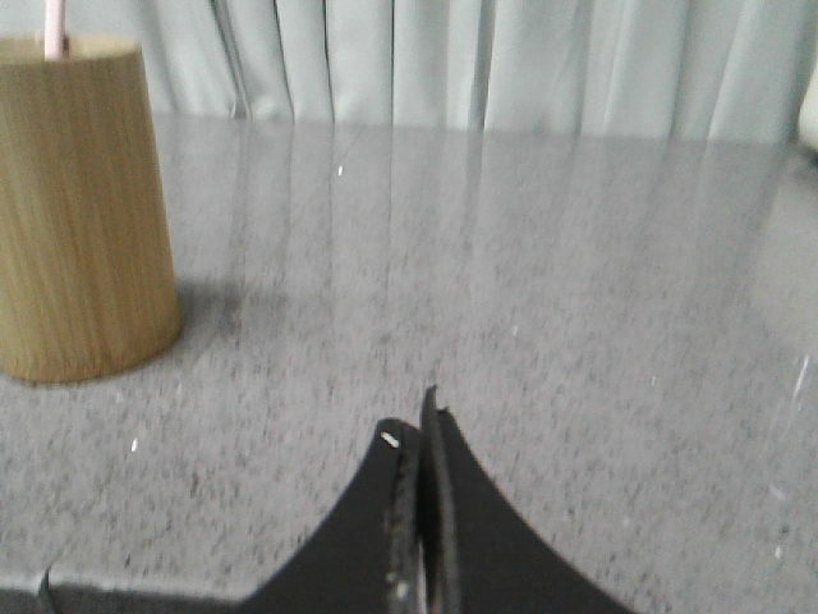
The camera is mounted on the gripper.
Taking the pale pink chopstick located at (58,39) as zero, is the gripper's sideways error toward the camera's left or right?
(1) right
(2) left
1
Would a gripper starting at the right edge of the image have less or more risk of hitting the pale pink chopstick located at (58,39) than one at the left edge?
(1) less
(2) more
1
